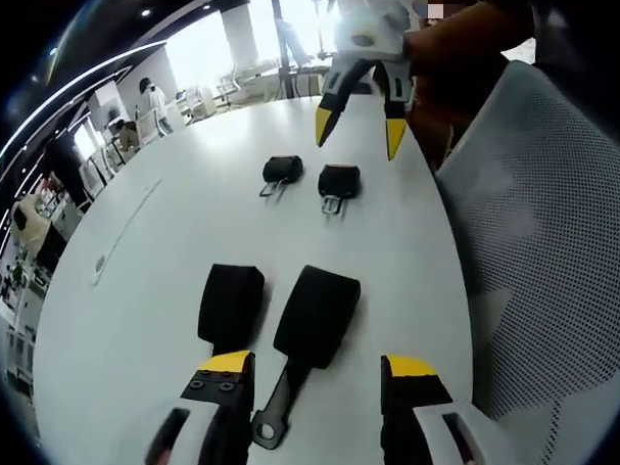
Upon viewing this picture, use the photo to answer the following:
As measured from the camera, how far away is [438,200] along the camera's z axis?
24.1 centimetres

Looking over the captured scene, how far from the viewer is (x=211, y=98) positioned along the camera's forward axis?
9.273 feet

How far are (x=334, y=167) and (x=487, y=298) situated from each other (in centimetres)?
23.6

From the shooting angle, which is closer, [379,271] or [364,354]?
[364,354]

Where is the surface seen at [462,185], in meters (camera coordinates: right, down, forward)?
(0.196, -0.065, 0.226)

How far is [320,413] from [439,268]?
0.560 ft

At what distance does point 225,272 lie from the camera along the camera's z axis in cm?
17.9

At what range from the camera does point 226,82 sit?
2.710m

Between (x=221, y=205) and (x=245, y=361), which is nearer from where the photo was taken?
(x=245, y=361)

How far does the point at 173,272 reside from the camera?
0.226 meters

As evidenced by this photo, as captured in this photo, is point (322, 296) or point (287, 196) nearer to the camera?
point (322, 296)

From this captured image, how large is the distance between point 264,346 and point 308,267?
0.078 meters

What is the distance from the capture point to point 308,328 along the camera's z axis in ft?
0.463

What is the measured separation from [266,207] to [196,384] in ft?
0.751

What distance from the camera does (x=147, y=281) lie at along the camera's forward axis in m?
0.221

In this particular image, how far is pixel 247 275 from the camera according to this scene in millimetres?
177

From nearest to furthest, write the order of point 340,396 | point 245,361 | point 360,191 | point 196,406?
point 196,406
point 245,361
point 340,396
point 360,191

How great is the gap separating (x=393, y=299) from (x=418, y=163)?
230 millimetres

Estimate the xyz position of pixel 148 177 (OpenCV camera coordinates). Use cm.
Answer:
(-42.3, -15.5, 44.1)

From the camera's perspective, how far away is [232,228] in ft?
0.842

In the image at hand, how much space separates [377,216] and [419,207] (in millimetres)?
57

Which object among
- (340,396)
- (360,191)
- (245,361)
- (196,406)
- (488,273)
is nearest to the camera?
(196,406)

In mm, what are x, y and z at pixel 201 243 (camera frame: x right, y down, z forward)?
(-136, 12, 249)
